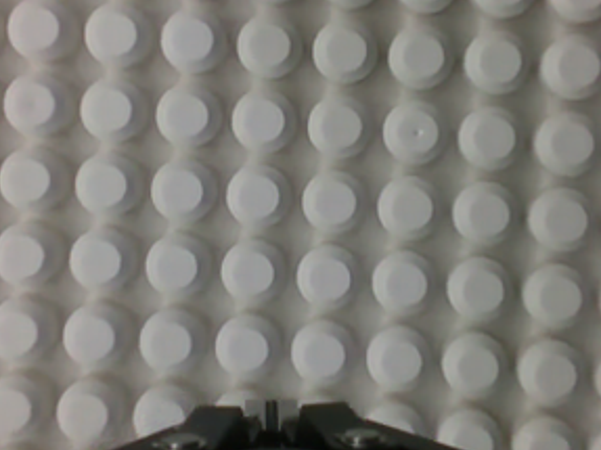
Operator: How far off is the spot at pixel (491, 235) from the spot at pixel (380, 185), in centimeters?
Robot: roughly 5.0 cm
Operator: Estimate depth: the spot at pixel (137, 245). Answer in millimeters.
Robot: roughly 401 mm
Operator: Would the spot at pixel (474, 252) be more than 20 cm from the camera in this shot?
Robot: yes
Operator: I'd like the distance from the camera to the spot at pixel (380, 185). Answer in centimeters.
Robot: roughly 39.9 cm
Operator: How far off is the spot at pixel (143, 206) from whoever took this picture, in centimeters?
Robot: roughly 39.9 cm
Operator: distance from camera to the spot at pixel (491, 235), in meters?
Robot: roughly 0.393 m
